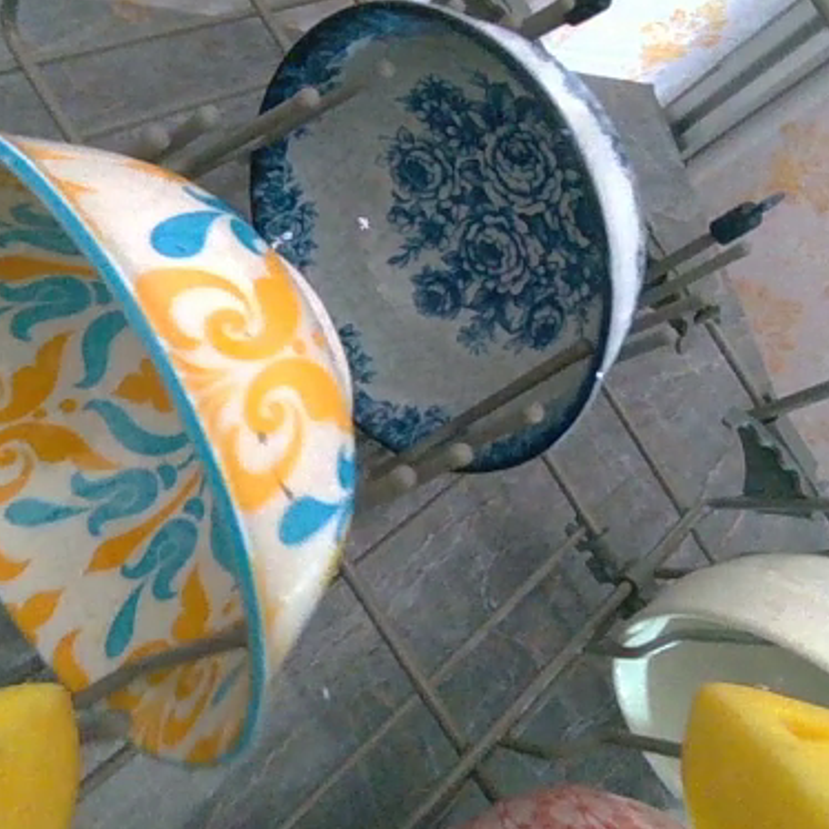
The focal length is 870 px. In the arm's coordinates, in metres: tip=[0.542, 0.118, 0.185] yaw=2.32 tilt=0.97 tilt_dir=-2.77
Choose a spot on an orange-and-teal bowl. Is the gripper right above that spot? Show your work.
Orange-and-teal bowl: at (107, 431)
Going straight down, the gripper lands at: (223, 744)
Offset right in the image ≈ -0.015 m
Offset up in the image ≈ 0.072 m
Image right, in the arm's axes = (cos(yaw), sin(yaw)) = (cos(2.32), sin(2.32)) = (-0.681, 0.732)
Image up, in the arm's axes = (-sin(yaw), cos(yaw)) = (-0.732, -0.681)
Move = offset right × image right + offset up × image up = -0.015 × (-0.681, 0.732) + 0.072 × (-0.732, -0.681) = (-0.042, -0.060) m
Goal = tip + move = (0.542, 0.118) + (-0.042, -0.060) = (0.500, 0.058) m
Length of the move = √((-0.042)² + (-0.060)²) = 0.073 m
Lined up (within 0.02 m)? 0.073 ≥ 0.02, so no
